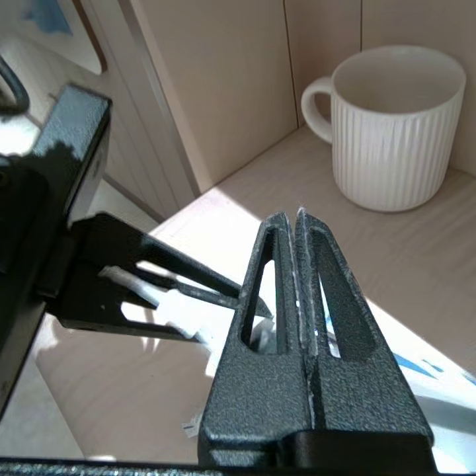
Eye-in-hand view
Q1. How wide is the ribbed white mug from the gripper's point of view in centimetres? Leave out the unit.
A1. 10.0

